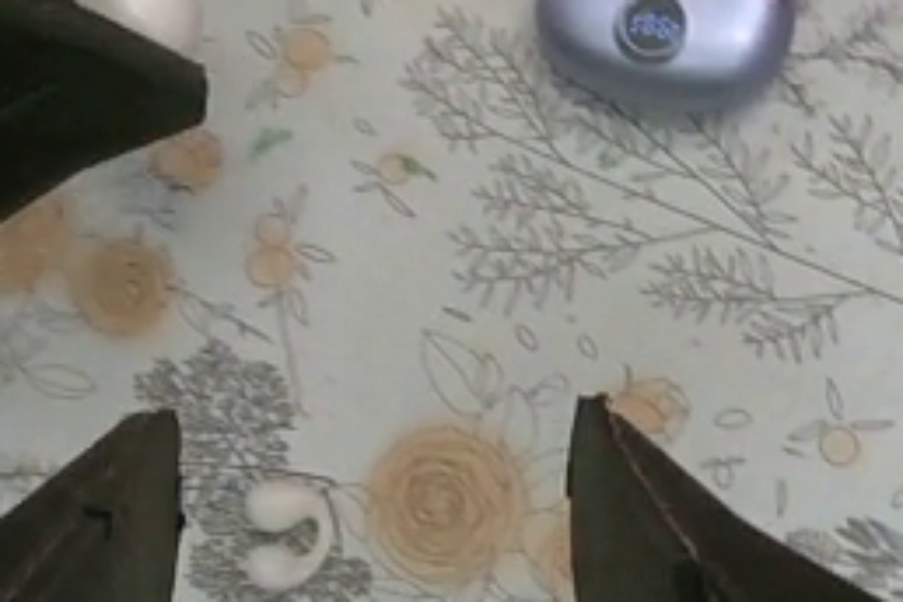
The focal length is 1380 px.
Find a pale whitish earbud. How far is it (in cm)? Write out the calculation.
Pixel: (281, 505)
Edges: (290, 477), (290, 589)
Size in pixels = 589 - 477 = 112 px
Physical size ≈ 2.8 cm
Distance = focal length * physical size / size in pixels = 1380 * 2.8 / 112 = 34.5 cm
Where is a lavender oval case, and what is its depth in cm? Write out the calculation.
Pixel: (670, 8)
Edges: (537, 12), (792, 12)
Size in pixels = 792 - 537 = 255 px
Physical size ≈ 6.1 cm
Distance = focal length * physical size / size in pixels = 1380 * 6.1 / 255 = 33.0 cm
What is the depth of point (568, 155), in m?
0.36
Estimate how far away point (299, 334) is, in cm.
36.5
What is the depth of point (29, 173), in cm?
24.9
